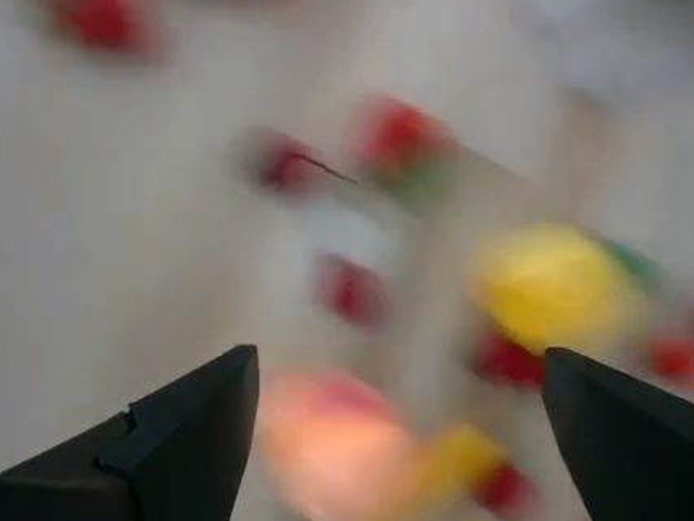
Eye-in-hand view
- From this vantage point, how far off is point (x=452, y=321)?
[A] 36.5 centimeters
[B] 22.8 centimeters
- [B] 22.8 centimeters
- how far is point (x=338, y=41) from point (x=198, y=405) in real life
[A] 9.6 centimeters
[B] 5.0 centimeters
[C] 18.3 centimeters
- [C] 18.3 centimeters
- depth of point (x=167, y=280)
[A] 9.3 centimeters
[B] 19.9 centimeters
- [B] 19.9 centimeters
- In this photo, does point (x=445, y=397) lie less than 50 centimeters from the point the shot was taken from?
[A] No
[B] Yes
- [B] Yes
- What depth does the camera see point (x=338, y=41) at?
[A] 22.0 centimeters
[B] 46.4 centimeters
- [A] 22.0 centimeters
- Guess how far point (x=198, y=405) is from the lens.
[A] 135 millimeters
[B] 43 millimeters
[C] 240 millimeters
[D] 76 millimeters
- [D] 76 millimeters
